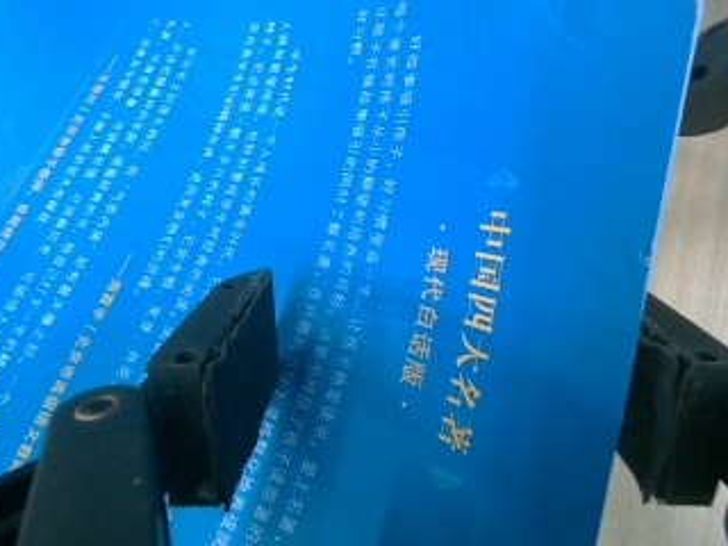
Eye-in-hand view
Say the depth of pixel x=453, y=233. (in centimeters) 9.1 centimeters
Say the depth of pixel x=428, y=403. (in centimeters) 8.4 centimeters
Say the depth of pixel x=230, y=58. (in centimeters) 13.3 centimeters
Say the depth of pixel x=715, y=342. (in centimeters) 6.7 centimeters
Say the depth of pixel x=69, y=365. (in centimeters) 11.0 centimeters
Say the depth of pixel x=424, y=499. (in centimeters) 7.9 centimeters
